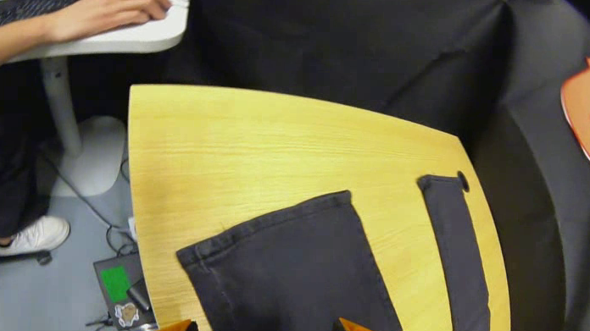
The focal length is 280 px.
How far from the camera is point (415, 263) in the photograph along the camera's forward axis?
0.245 m

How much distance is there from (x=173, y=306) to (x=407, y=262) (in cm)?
21.9

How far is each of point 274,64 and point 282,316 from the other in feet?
2.562

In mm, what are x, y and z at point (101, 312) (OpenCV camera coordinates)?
(-459, 367, 425)

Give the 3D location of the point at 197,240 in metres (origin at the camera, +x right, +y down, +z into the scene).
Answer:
(-0.060, 0.051, 0.152)

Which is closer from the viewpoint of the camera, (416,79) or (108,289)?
(108,289)

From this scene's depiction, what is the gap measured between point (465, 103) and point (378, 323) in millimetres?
709

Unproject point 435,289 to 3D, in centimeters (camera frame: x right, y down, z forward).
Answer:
(16.1, 14.5, 24.3)

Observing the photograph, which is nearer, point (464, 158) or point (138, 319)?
point (138, 319)

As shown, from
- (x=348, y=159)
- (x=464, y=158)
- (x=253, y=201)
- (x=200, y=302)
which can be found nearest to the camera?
(x=200, y=302)

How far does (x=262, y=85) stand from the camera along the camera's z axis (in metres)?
0.840

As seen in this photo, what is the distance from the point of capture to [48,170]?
52.5 centimetres

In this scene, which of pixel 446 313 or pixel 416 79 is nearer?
pixel 446 313

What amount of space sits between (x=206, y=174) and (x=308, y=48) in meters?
0.661

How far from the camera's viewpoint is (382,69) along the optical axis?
68.5 cm

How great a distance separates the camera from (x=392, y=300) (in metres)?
0.203

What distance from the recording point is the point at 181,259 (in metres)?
0.138

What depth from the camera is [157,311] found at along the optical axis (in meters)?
0.114

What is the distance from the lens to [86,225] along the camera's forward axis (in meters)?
0.532

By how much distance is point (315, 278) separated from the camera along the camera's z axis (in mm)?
175

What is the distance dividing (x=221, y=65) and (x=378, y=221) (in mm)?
797

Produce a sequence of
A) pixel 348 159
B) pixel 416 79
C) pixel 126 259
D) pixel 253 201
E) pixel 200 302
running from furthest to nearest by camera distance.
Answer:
pixel 416 79 > pixel 126 259 > pixel 348 159 > pixel 253 201 > pixel 200 302

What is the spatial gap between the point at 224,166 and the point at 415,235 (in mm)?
215
